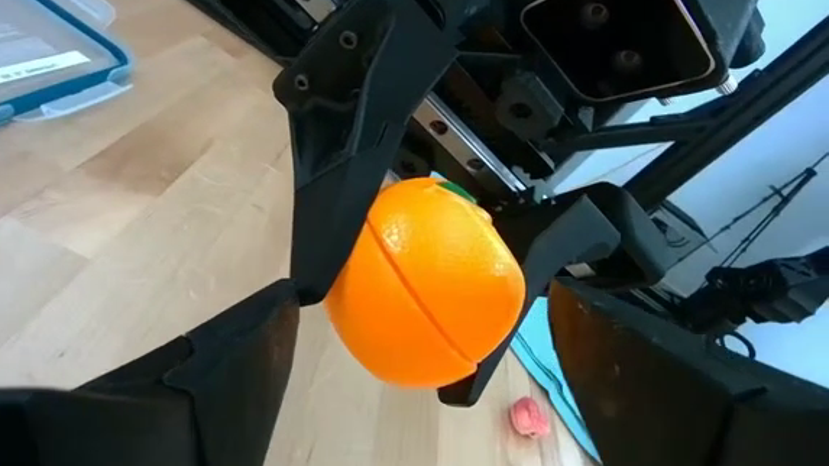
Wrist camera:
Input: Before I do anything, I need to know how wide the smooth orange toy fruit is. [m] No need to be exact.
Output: 0.04 m
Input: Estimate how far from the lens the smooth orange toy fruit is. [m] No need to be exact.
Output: 0.11 m
